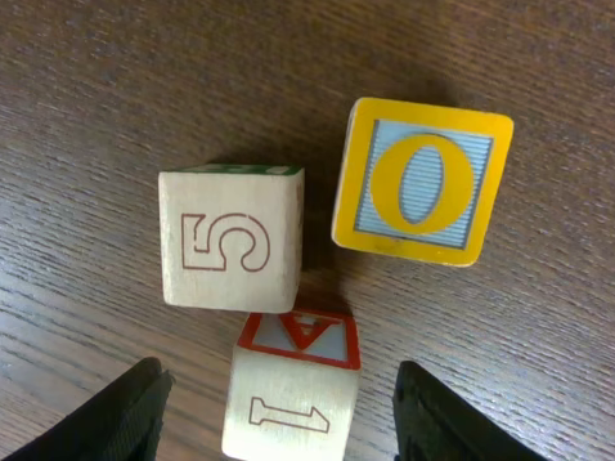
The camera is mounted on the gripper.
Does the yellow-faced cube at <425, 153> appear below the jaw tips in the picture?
no
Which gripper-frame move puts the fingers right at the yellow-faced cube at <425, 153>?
right 3.0cm; up 5.0cm; forward 1.0cm
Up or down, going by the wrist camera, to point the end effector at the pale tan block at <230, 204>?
up
